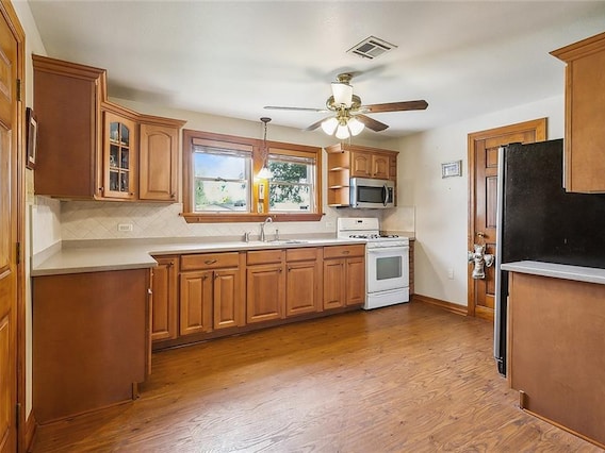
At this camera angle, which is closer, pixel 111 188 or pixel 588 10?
pixel 588 10

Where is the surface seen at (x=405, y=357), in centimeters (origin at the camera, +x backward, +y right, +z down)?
(-293, 88, 113)

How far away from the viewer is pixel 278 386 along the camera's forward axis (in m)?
2.43

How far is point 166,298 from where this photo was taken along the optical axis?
3.03 m

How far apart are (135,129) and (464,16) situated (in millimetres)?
2755

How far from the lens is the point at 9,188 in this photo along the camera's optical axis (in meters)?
1.52

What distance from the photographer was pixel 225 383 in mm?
2480

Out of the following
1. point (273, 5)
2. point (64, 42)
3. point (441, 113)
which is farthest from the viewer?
point (441, 113)

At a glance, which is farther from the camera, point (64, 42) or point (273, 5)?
point (64, 42)

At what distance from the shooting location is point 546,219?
2385 millimetres

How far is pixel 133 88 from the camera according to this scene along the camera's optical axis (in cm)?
314

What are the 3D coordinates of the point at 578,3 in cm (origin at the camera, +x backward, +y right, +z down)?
(-193, 156, -126)

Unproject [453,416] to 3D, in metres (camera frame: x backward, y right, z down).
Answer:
(-2.08, 0.92, 1.16)

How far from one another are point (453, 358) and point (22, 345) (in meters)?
3.02

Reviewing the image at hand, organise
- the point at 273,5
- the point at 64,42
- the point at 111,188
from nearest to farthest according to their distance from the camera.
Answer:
the point at 273,5 → the point at 64,42 → the point at 111,188

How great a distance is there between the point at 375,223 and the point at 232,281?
2.61 meters

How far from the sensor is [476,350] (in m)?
3.12

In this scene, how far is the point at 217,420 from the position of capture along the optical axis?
202 cm

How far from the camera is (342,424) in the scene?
1.99m

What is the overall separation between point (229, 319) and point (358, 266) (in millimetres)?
1777

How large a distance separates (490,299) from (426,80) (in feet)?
8.63

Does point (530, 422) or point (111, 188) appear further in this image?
point (111, 188)

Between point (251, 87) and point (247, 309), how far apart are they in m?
2.17
